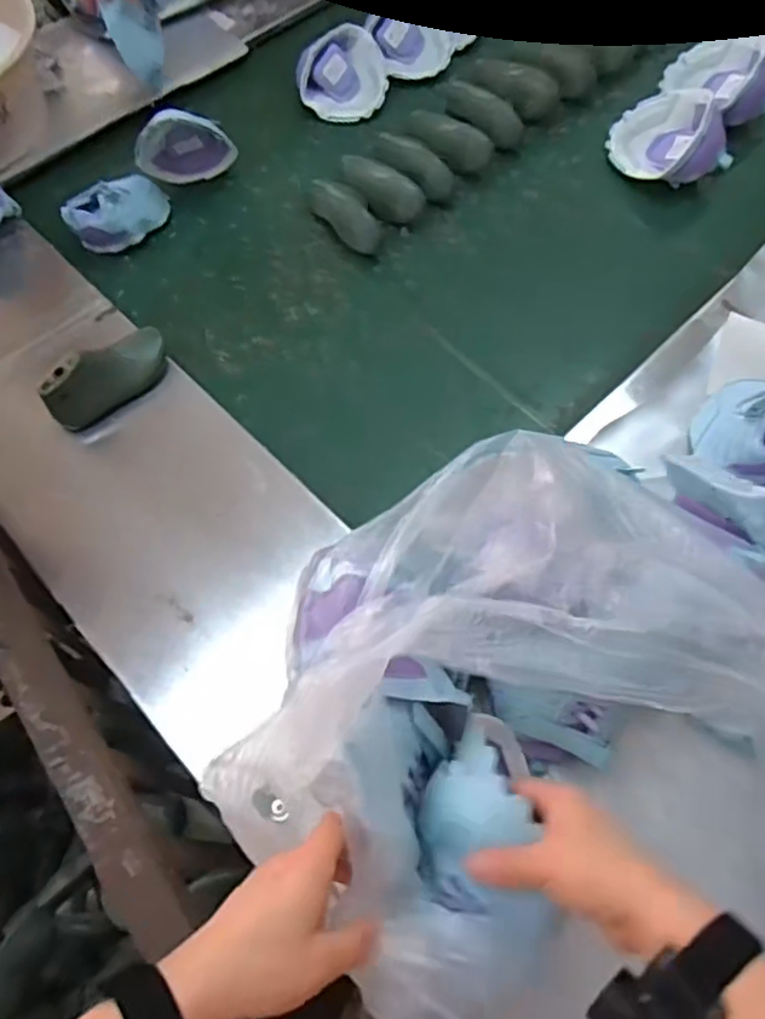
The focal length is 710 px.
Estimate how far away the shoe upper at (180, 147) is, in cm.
91.7
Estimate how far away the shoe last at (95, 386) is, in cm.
73.4
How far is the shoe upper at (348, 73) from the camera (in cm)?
100.3
